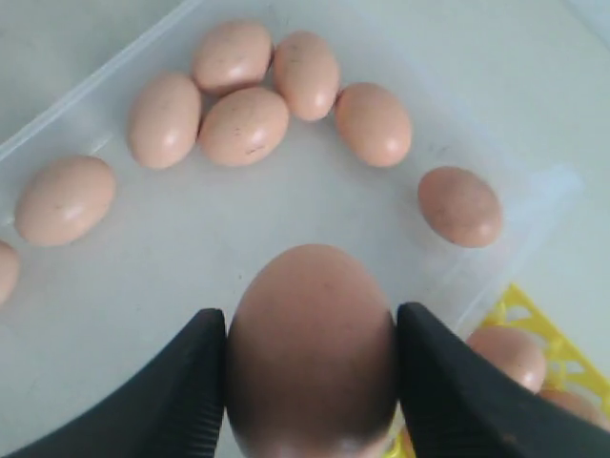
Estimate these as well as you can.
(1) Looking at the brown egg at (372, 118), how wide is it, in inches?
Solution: About 2.2 in, judging by the image.
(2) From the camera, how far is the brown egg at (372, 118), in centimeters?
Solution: Around 28.5 cm.
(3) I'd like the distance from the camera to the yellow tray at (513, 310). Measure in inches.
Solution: Somewhere near 11.3 in.
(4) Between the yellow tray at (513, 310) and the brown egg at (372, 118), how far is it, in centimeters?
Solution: That's roughly 14.4 cm.
